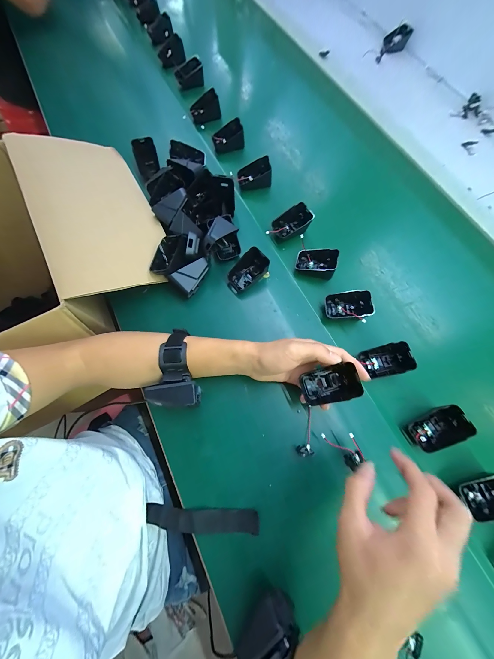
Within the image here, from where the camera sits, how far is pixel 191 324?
390 mm

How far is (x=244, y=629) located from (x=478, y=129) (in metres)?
1.041

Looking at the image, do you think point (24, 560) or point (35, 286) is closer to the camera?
point (24, 560)

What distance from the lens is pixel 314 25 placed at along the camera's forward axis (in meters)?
0.857

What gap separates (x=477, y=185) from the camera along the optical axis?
501 millimetres

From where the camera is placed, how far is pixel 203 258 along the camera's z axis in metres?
0.360

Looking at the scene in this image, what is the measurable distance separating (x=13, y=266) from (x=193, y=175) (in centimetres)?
46.0

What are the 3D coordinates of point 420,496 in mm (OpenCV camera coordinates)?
(152, 145, 198)

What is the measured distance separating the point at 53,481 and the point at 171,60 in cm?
92.7

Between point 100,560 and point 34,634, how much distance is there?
11.2cm

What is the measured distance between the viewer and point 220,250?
0.402 meters

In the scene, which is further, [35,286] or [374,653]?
[35,286]

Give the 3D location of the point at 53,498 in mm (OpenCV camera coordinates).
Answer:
(-217, 190, 255)

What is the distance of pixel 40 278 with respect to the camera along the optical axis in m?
0.550

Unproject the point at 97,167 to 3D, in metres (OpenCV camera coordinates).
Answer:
(-0.315, -0.341, 0.479)

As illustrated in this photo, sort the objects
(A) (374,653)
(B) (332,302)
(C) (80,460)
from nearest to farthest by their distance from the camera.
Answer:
(A) (374,653) < (C) (80,460) < (B) (332,302)

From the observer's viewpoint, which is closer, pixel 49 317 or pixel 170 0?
pixel 49 317

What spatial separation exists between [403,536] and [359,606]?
6.4 centimetres

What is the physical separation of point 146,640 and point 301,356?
1.194 meters

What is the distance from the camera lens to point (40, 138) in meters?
0.410

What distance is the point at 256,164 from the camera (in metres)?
0.450

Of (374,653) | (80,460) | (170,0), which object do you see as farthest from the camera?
(170,0)

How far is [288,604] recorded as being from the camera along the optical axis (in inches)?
9.21
